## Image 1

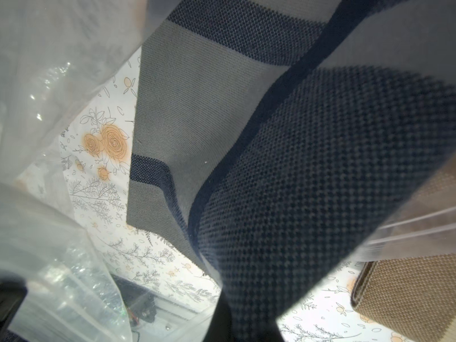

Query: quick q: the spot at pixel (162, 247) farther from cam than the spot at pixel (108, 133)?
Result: Yes.
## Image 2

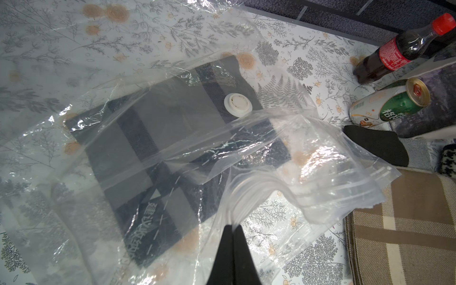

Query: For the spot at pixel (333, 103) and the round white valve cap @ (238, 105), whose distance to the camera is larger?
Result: spot at pixel (333, 103)
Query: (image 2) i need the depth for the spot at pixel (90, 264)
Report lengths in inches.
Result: 8.8
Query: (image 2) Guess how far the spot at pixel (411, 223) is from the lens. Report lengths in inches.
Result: 12.4
